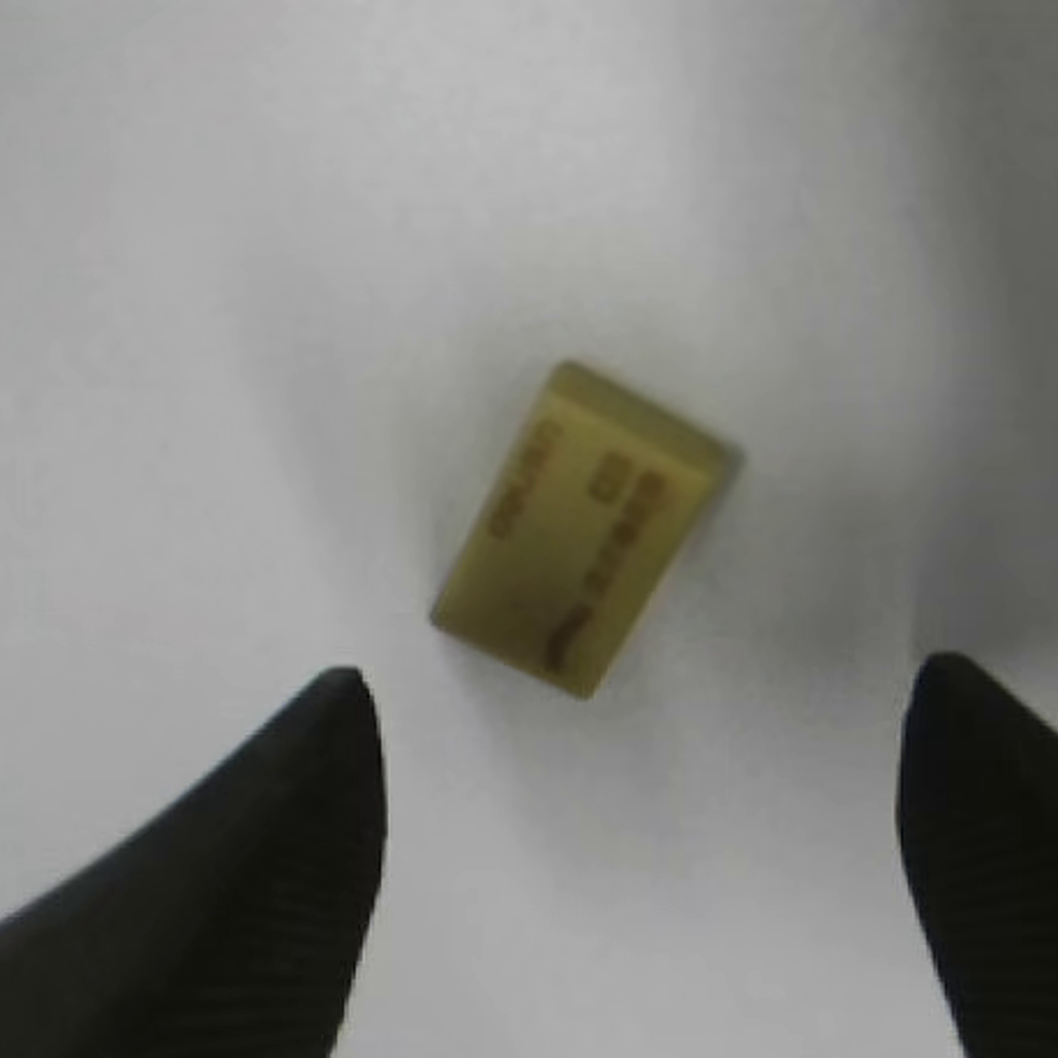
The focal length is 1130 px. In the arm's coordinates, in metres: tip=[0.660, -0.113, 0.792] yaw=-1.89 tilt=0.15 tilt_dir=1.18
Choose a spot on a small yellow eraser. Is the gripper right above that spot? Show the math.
Small yellow eraser: pixel (585, 523)
Where the gripper would land: (655, 706)
Offset right in the picture: about -0.008 m
Offset up in the picture: about 0.023 m
Picture right, in the arm's axes = (cos(yaw), sin(yaw)) = (cos(-1.89), sin(-1.89)) = (-0.314, -0.949)
Picture up, in the arm's axes = (-sin(yaw), cos(yaw)) = (0.949, -0.314)
Move = offset right * picture right + offset up * picture up = -0.008 * (-0.314, -0.949) + 0.023 * (0.949, -0.314) = (0.024, 0.000) m
Goal = tip + move = (0.660, -0.113) + (0.024, 0.000) = (0.684, -0.113) m
Distance to move = sqrt(0.024^2 + 0.000^2) = 0.024 m
Lined up (within 0.02 m)? 0.024 >= 0.02, so no
